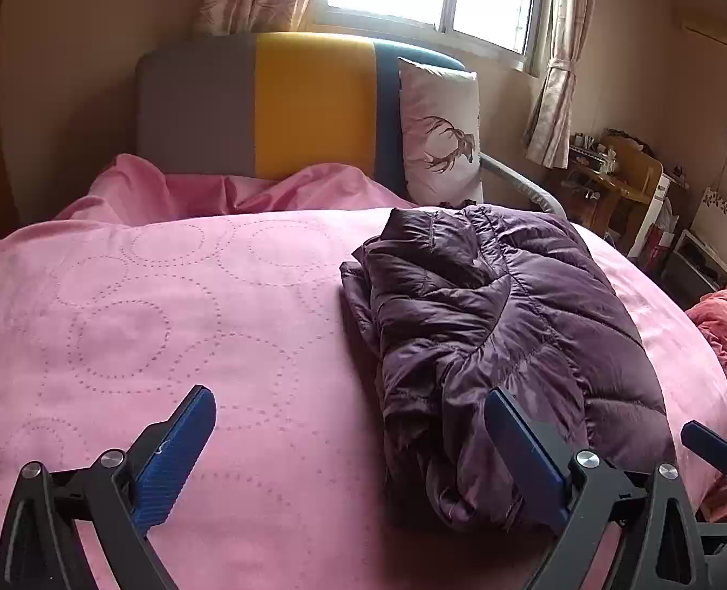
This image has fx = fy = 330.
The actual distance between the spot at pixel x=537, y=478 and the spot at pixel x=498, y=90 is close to 1771 millimetres.
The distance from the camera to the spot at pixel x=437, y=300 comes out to 196 millimetres.
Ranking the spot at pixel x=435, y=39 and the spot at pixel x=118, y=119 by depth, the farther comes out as the spot at pixel x=435, y=39.
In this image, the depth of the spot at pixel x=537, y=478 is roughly 70 millimetres.
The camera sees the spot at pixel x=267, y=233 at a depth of 415 millimetres.
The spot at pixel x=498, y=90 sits 1335 millimetres from the camera.
